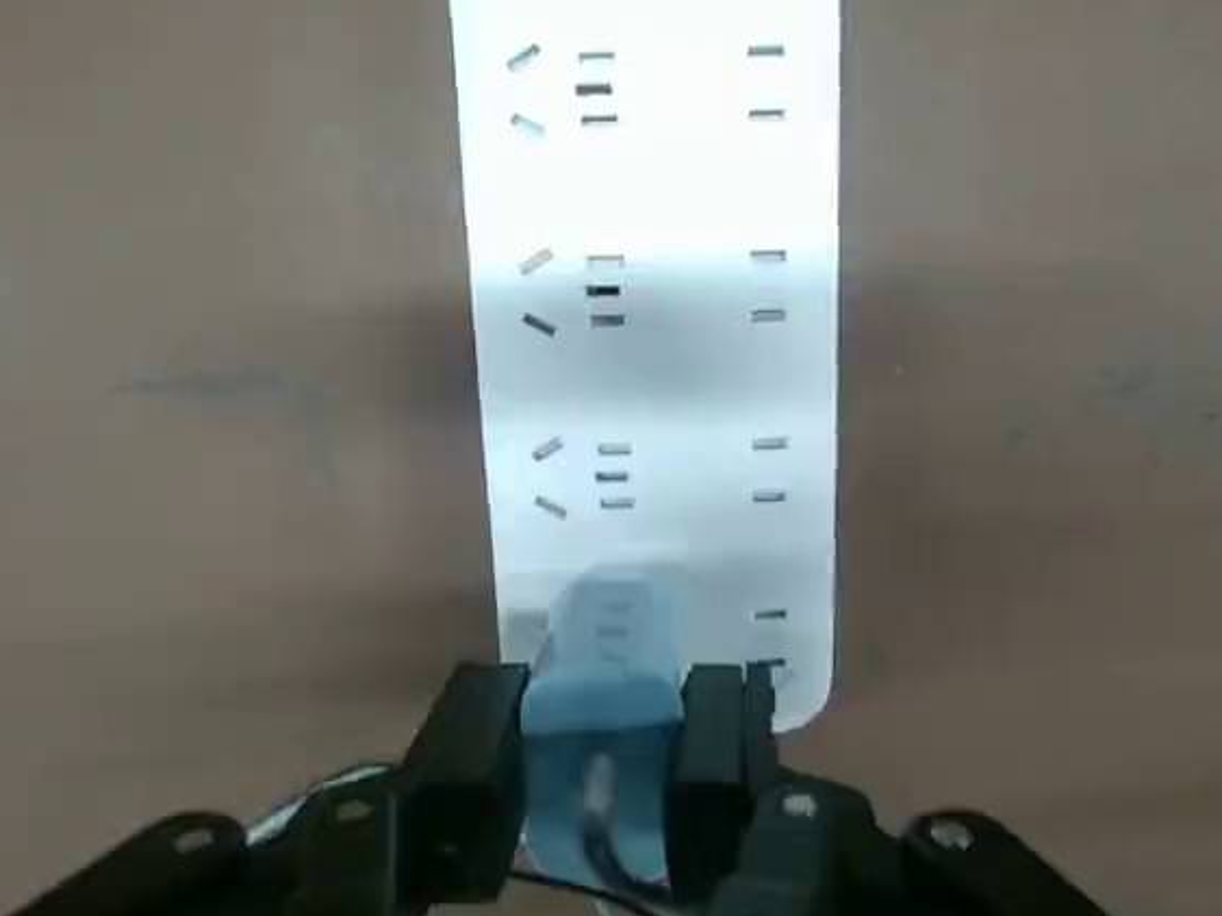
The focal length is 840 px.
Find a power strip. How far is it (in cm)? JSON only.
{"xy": [650, 55], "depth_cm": 16.9}
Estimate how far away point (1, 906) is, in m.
0.236
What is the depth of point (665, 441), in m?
0.187
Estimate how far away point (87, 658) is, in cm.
21.9
